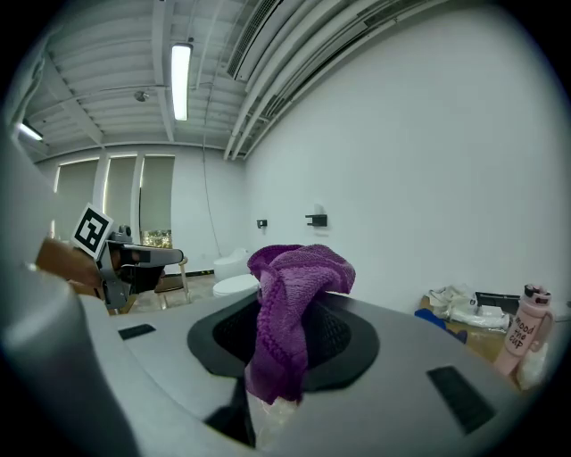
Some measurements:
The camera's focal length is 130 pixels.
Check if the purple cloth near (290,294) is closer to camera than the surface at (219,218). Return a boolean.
true
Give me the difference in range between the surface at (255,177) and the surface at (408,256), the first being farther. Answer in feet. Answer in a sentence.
Relative to the surface at (408,256), the surface at (255,177) is further back by 6.0 feet.
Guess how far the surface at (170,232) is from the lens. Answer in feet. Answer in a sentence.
The picture puts the surface at (170,232) at a depth of 7.3 feet.
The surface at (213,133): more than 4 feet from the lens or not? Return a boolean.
true
